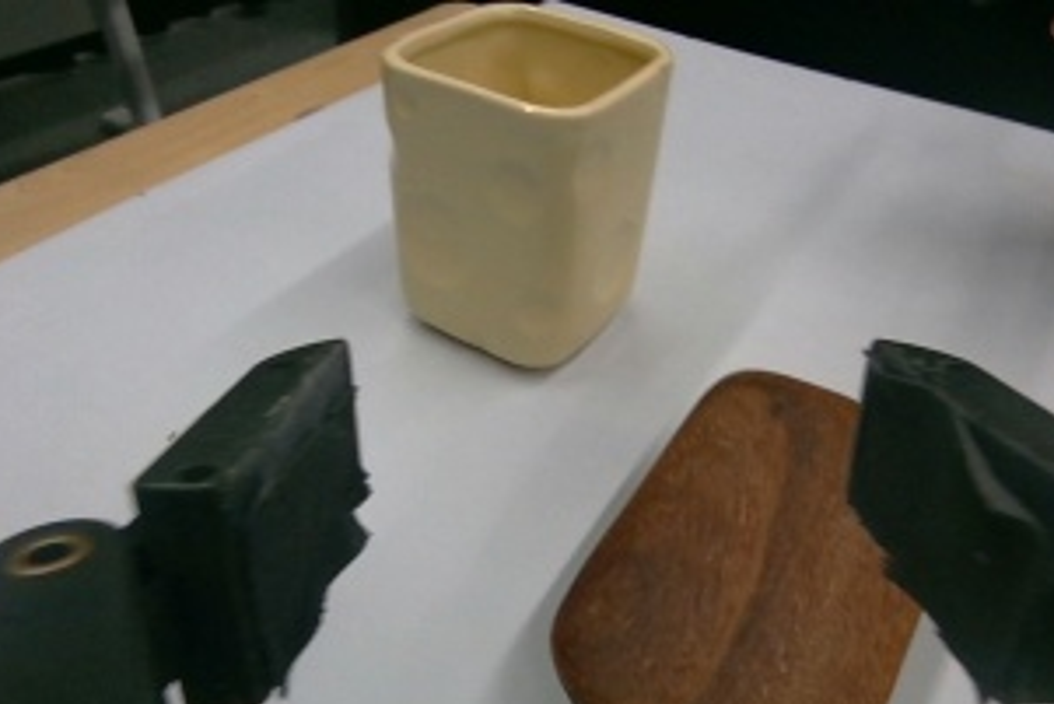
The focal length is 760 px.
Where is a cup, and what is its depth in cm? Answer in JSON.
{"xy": [548, 246], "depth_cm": 25.7}
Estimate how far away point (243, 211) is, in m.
0.373
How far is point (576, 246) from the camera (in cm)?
26.1
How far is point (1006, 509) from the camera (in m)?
0.077
